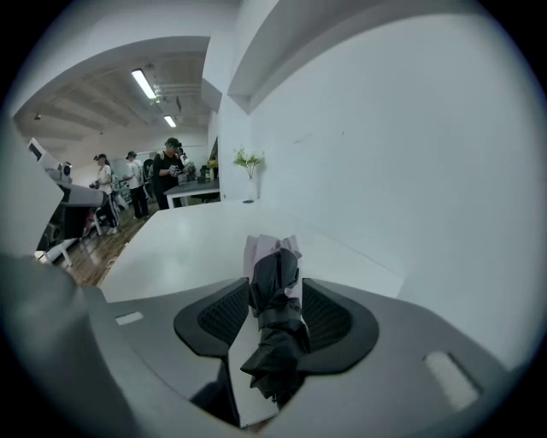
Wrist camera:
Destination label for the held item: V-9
<question>Distance between the umbrella at (273, 283) and the spot at pixel (282, 310) please</question>
<answer>Roughly 3.1 cm.</answer>
<question>the spot at pixel (194, 120) vs the spot at pixel (282, 310), which is further away</question>
<answer>The spot at pixel (194, 120).</answer>
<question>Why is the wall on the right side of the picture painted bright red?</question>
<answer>The wall on the right is not red; it is white.</answer>
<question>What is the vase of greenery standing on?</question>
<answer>The white table</answer>
<question>Pick the nearer of the spot at pixel (379, 194) and the umbrella at (273, 283).</question>
<answer>The umbrella at (273, 283).</answer>
<question>Given the spot at pixel (314, 115) and the spot at pixel (320, 268), return the one closer to the camera.</question>
<answer>The spot at pixel (320, 268).</answer>
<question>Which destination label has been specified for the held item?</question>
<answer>V-9</answer>
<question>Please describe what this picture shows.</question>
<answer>A gripper holds a bundled dark fabric item in front of a white table beside a white wall, while several people stand in a room in the background.</answer>
